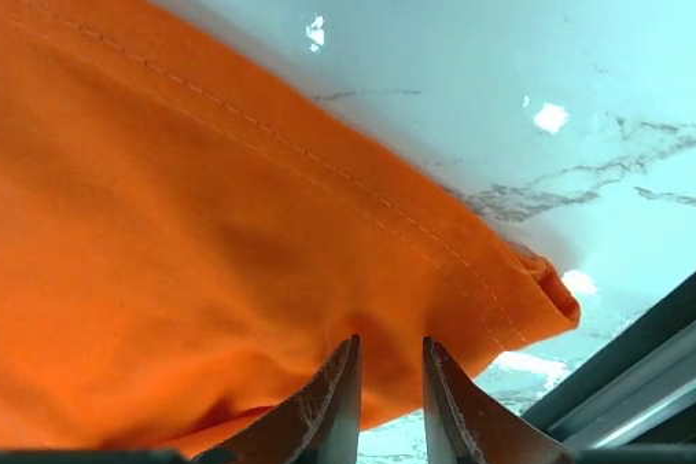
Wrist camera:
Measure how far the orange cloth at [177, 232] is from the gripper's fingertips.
~0.064 meters
